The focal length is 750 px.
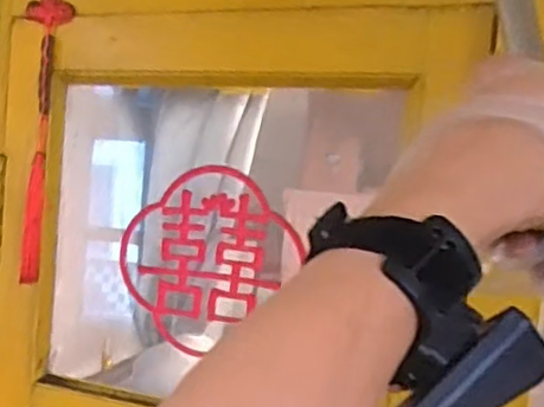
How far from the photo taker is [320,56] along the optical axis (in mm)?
758

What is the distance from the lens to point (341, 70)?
75.1cm

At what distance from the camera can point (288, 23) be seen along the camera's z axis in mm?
765

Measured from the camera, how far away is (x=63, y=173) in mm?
812

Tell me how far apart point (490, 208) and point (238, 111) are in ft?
1.796

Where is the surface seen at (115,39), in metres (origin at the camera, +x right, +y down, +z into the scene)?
(-0.166, -0.172, 0.779)

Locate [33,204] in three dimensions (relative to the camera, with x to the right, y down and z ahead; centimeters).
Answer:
(-26.3, 0.0, 79.1)

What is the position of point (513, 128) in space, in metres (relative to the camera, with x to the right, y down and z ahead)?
(0.098, -0.031, 0.348)

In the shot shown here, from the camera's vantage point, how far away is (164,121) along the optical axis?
85.1cm

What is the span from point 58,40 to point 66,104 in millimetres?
69

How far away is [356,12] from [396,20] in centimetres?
3.9

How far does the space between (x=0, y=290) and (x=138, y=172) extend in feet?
0.686

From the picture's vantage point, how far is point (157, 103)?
0.845 metres

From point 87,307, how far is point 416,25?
1.472ft

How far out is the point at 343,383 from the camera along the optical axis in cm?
25.7

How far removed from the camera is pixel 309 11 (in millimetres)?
760

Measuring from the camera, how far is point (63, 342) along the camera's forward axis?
2.690ft

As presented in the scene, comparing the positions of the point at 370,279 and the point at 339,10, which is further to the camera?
the point at 339,10

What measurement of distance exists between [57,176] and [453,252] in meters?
0.596
